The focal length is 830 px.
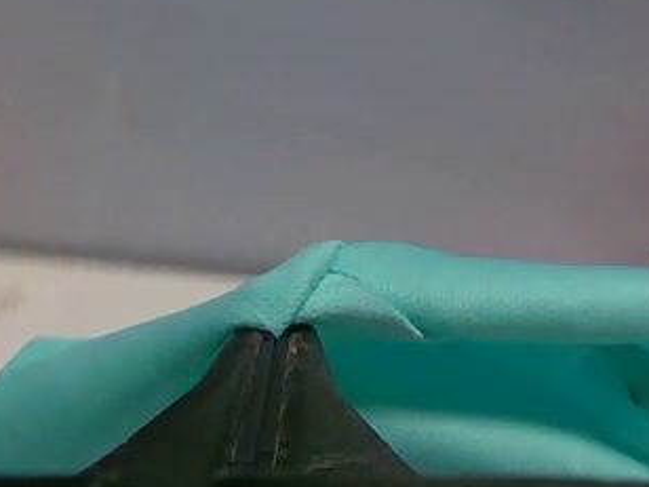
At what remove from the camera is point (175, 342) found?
0.151 metres

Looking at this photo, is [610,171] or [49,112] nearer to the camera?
[49,112]

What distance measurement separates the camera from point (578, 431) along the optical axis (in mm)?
201

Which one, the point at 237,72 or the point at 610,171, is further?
the point at 610,171

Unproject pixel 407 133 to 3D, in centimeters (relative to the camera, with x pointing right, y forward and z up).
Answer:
(7.1, 71.3, 9.4)

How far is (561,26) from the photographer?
66.5 centimetres

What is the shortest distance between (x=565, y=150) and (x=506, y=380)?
0.604 metres

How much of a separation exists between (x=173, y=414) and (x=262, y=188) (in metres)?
0.632

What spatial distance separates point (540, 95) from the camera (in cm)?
71.0

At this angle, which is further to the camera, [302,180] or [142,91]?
[302,180]

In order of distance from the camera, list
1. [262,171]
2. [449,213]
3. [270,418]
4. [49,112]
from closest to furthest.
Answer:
[270,418] < [49,112] < [262,171] < [449,213]

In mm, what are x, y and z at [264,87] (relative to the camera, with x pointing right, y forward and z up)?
(-48, 656, 123)

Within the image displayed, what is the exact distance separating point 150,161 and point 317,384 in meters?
0.600

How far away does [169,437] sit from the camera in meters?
0.091

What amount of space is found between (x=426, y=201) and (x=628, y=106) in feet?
0.644

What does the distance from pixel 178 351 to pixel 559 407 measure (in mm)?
99

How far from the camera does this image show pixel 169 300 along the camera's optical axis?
0.740 metres

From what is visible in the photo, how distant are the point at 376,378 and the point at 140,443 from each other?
0.092 metres

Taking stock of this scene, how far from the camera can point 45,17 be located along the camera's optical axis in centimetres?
58.4

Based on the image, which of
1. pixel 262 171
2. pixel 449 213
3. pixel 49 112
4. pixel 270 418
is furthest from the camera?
pixel 449 213

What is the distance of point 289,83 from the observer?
657 millimetres

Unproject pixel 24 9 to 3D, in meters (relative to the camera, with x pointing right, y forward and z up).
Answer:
(-0.211, 0.577, 0.165)

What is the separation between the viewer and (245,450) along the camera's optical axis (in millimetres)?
88
